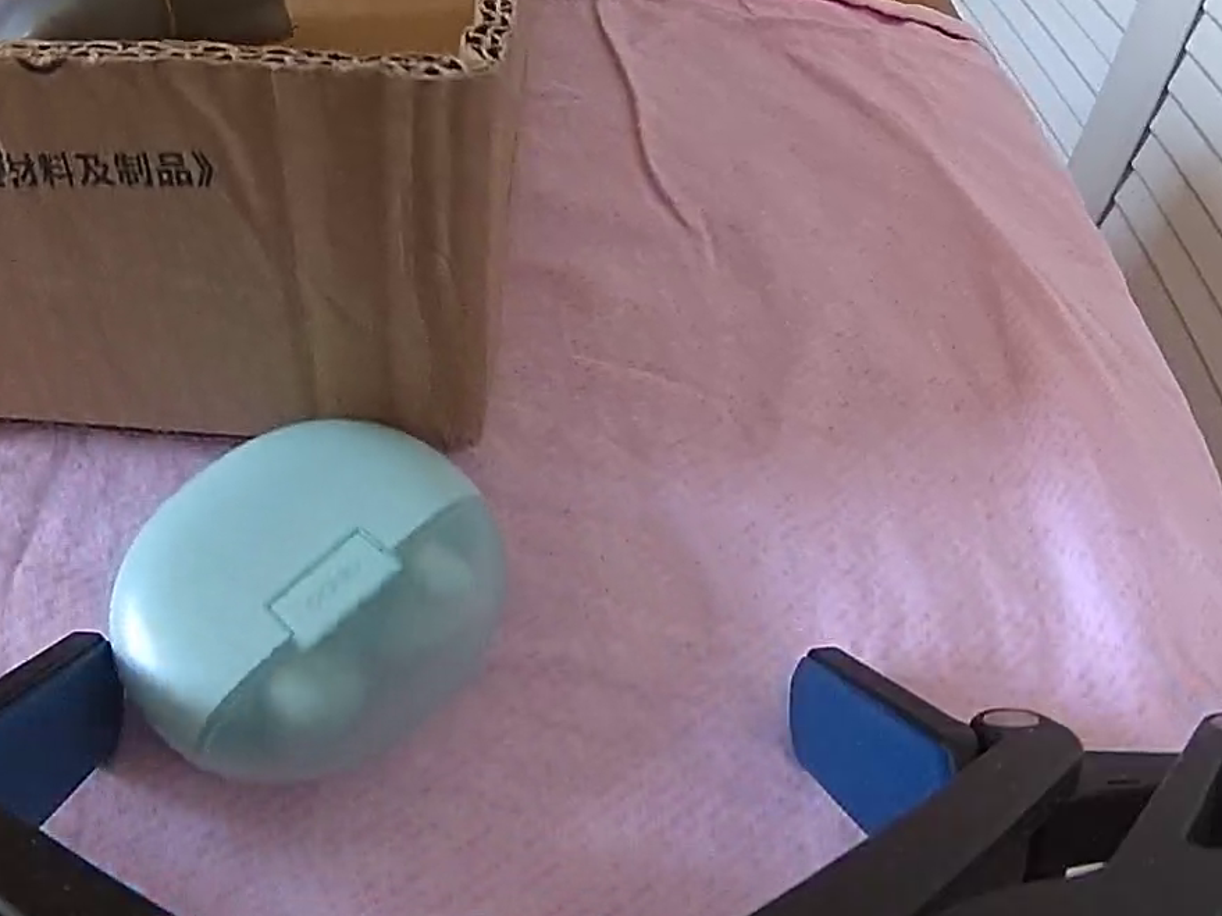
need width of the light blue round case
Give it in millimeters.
56mm
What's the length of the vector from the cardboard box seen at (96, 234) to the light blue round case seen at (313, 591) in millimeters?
58mm
